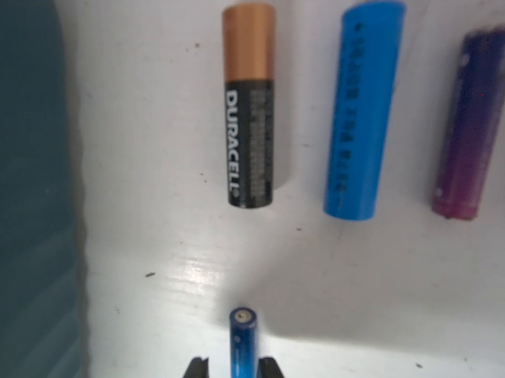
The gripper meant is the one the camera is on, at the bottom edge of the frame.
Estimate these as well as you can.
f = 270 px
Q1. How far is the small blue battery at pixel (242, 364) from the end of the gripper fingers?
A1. 0.3 inches.

